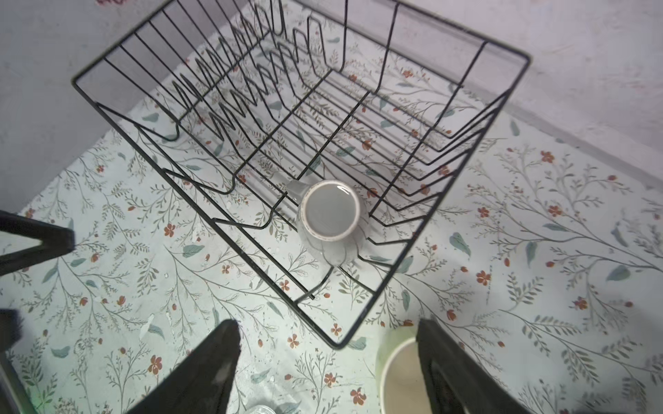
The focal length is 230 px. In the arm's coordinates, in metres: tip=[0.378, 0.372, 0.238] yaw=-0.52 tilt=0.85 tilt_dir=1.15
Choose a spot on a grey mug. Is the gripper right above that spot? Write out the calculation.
Grey mug: at (330, 211)
Where the gripper would land: (346, 310)
Offset right in the image ≈ -0.006 m
Offset up in the image ≈ 0.079 m
Image right, in the arm's axes = (cos(yaw), sin(yaw)) = (cos(-0.52), sin(-0.52)) = (0.868, -0.497)
Image up, in the arm's axes = (-sin(yaw), cos(yaw)) = (0.497, 0.868)
Move = offset right * image right + offset up * image up = -0.006 * (0.868, -0.497) + 0.079 * (0.497, 0.868) = (0.034, 0.072) m
Target = tip + move = (0.378, 0.372) + (0.034, 0.072) = (0.412, 0.444) m
Length of the move = sqrt(0.034^2 + 0.072^2) = 0.080 m
Lined up (within 0.02 m)? 0.080 >= 0.02, so no
